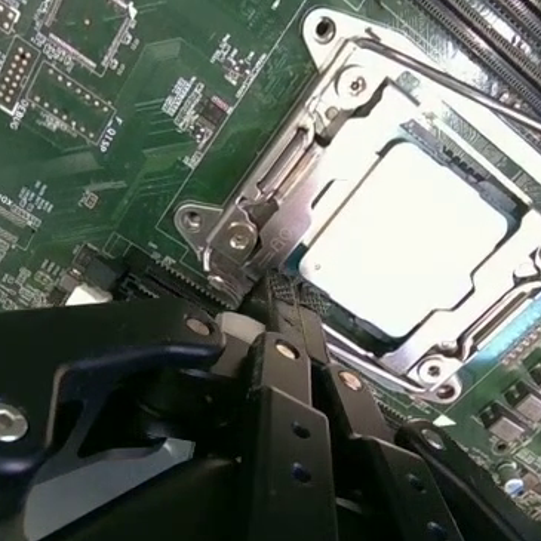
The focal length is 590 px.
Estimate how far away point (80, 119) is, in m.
0.15
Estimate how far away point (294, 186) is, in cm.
14.6
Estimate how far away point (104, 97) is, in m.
0.14
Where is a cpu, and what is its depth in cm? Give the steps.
Pixel: (406, 234)
Edges: (355, 313), (459, 178)
Size in the image = sqrt((459 - 355)**2 + (313 - 178)**2) = 170 px
Real size ~ 4.3 cm
Depth = focal length * real size / size in the image = 590 * 4.3 / 170 = 14.9 cm
